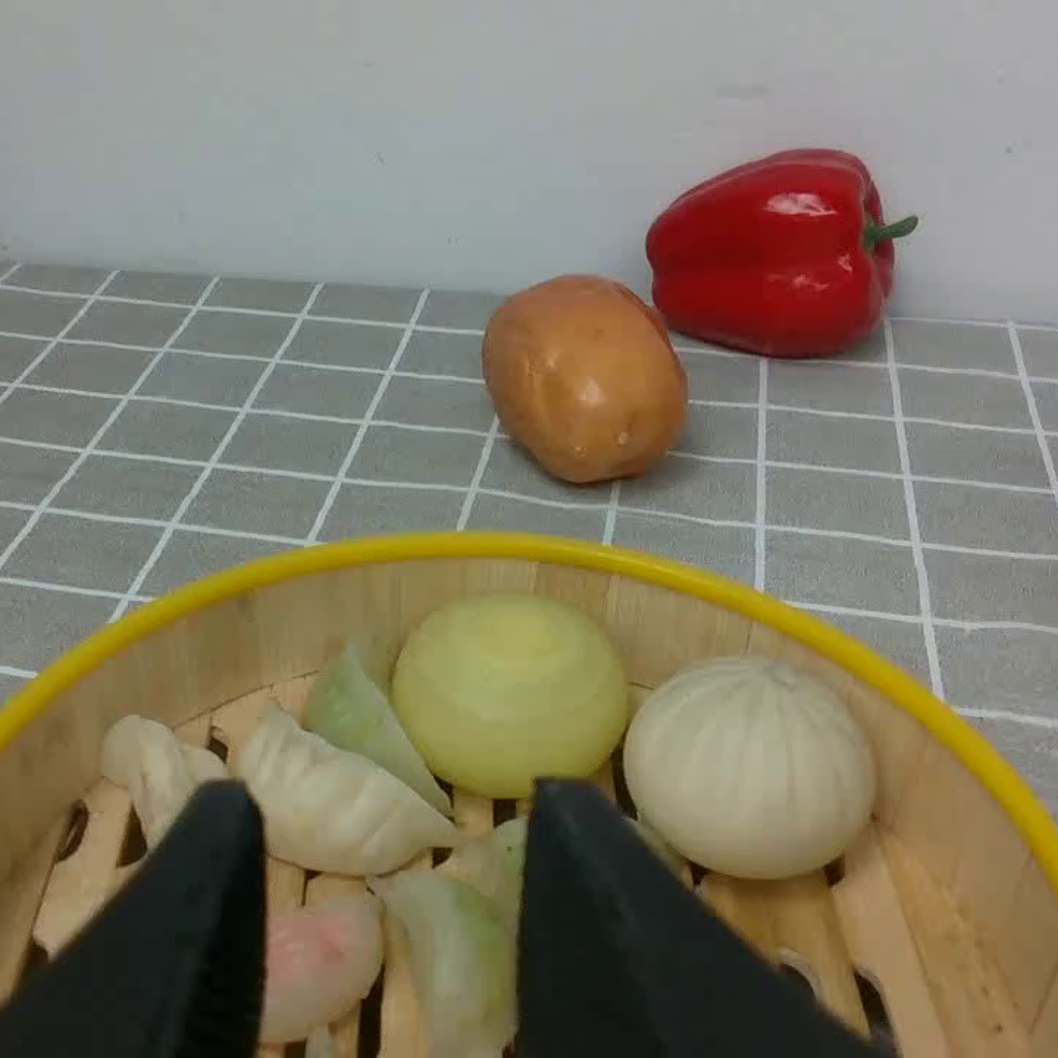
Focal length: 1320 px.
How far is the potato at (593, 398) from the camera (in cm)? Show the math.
Physical span ≈ 7.3 cm
Opposite edges: (543, 282), (627, 477)
Span in pixels = √((627 - 543)² + (477 - 282)²) = 212 px
Distance = focal length · physical span / span in pixels = 1320 · 7.3 / 212 = 45.5 cm
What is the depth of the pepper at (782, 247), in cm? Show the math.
Physical span ≈ 8.8 cm
Opposite edges: (659, 217), (892, 275)
Span in pixels = √((892 - 659)² + (275 - 217)²) = 240 px
Distance = focal length · physical span / span in pixels = 1320 · 8.8 / 240 = 48.4 cm
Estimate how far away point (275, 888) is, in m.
0.292
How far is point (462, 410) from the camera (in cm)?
48.5
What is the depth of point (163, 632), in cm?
32.7
